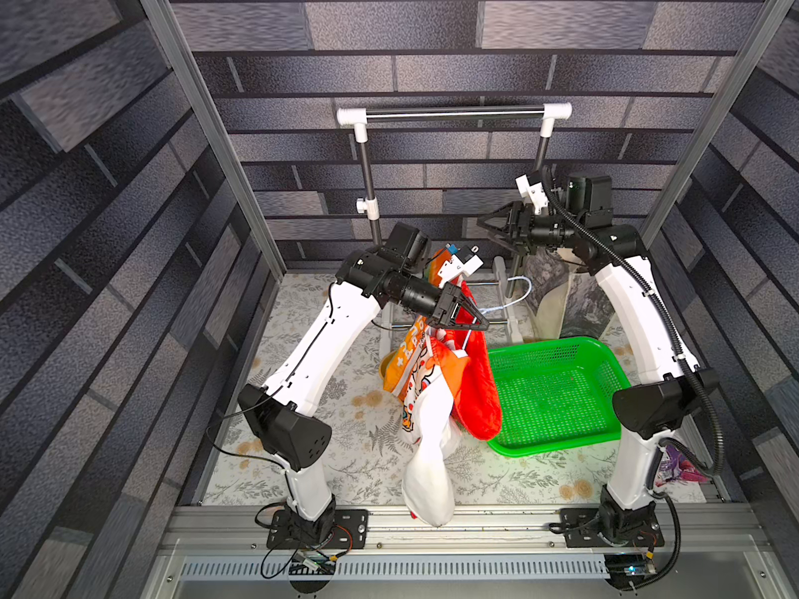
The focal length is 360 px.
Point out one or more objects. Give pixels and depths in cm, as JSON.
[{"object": "aluminium base rail", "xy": [520, 551], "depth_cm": 74.7}]
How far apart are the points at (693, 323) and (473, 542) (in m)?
0.77
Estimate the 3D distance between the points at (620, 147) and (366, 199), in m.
0.68
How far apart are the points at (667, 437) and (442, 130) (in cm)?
81.6
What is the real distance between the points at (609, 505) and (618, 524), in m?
0.03
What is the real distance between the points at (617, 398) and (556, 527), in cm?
38.5
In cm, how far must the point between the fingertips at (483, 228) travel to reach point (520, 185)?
10.5
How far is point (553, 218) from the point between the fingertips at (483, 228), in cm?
13.6
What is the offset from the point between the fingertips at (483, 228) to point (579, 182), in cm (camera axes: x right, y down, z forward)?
13.4, -4.4, -13.8
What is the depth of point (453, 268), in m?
0.63
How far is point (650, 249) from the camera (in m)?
1.16
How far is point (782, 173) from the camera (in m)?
0.70
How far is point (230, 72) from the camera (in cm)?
80.4
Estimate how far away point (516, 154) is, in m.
0.97
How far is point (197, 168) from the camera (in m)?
0.84
